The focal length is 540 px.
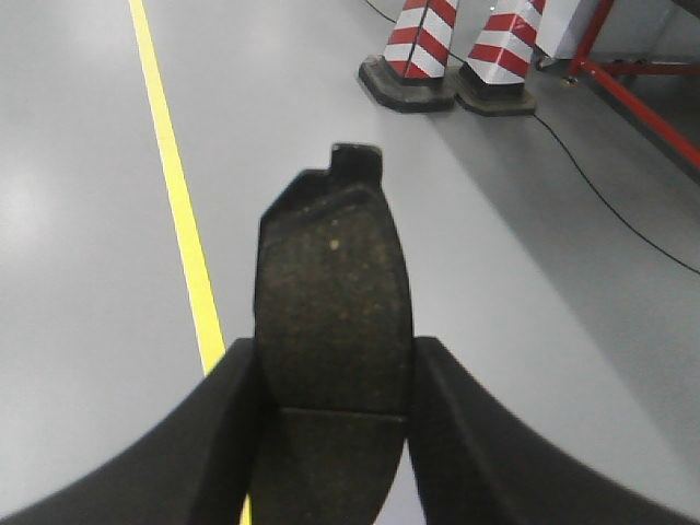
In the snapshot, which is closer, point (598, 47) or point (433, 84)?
point (433, 84)

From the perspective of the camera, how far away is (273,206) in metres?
0.12

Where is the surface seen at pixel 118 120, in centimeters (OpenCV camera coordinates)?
(-72.3, -39.5, 180.3)

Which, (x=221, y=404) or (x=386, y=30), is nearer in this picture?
(x=221, y=404)

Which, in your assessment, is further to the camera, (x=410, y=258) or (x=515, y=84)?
(x=515, y=84)

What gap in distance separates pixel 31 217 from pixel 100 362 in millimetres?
508

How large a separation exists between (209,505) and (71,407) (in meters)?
1.18

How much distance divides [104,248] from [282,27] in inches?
61.63

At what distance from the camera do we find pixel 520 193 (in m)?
1.98

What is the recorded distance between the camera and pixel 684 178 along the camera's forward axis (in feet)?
7.43

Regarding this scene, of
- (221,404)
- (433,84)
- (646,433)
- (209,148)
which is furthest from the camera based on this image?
(433,84)

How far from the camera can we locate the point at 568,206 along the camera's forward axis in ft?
6.48

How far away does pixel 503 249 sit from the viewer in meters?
1.73

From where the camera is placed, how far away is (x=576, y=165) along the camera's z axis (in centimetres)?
217.5

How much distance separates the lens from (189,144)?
70.30 inches

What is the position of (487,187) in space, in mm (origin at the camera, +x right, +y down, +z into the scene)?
(548, -188, 1959)

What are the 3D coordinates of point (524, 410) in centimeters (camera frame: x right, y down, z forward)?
(45.5, 41.5, 131.1)

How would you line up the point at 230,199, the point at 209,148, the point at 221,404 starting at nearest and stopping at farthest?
the point at 221,404 → the point at 230,199 → the point at 209,148

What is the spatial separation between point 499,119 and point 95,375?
6.153ft

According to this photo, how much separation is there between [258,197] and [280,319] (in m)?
1.58

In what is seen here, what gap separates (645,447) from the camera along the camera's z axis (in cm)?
131.7

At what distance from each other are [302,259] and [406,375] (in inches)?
1.31

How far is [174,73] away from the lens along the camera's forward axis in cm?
207.4
